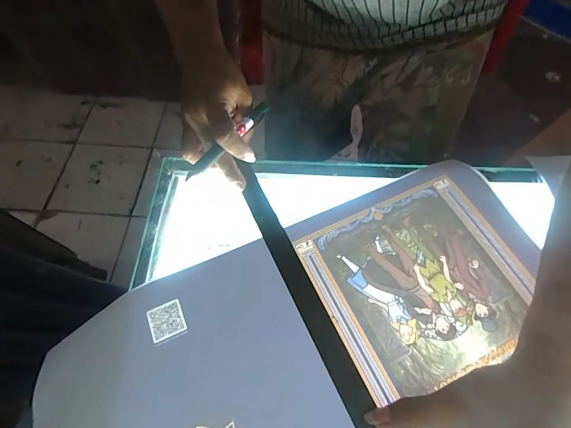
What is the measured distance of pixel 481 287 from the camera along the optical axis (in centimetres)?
30.6

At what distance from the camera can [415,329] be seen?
289mm

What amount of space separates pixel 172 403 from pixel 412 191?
29.9 centimetres

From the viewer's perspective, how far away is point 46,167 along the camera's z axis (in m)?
1.207

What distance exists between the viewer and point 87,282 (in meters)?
1.027

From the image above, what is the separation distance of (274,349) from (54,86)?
138.2 cm

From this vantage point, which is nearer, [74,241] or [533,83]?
[74,241]

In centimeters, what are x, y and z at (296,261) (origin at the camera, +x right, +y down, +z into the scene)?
(1.0, 4.6, 31.6)

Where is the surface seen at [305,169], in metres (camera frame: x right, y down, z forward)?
(0.022, -0.051, 0.375)

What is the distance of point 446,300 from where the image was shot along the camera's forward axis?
0.989 feet

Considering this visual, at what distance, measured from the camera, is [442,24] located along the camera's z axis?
1.358ft

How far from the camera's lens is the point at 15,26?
1.017m

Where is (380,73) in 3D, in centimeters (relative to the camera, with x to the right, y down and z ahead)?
(13.8, -20.4, 47.6)

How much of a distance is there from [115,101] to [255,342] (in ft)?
4.560

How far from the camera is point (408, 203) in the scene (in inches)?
13.59

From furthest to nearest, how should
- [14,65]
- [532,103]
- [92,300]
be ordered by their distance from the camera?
[532,103], [14,65], [92,300]

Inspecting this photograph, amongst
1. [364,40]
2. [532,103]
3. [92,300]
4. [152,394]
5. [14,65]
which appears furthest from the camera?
[532,103]

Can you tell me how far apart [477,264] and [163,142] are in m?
1.204

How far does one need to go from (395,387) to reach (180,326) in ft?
0.606

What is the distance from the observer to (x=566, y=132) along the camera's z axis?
2.534ft

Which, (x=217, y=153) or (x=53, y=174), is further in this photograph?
(x=53, y=174)

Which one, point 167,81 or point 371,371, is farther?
point 167,81

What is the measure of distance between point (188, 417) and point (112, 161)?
46.29 inches
